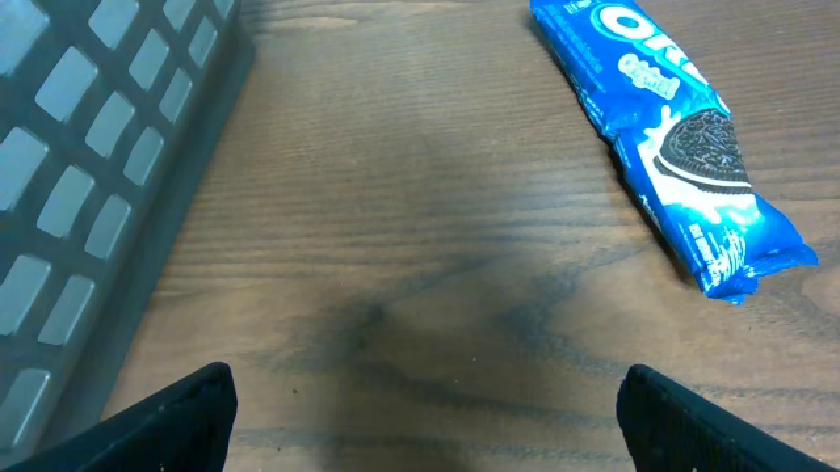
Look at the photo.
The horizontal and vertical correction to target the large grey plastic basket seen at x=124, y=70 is 0.12 m to the left and 0.06 m up.
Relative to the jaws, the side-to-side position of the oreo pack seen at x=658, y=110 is 0.11 m to the right.
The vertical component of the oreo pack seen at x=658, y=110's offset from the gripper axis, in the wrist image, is 0.04 m up.
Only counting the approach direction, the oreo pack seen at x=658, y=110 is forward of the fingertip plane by 0.13 m.
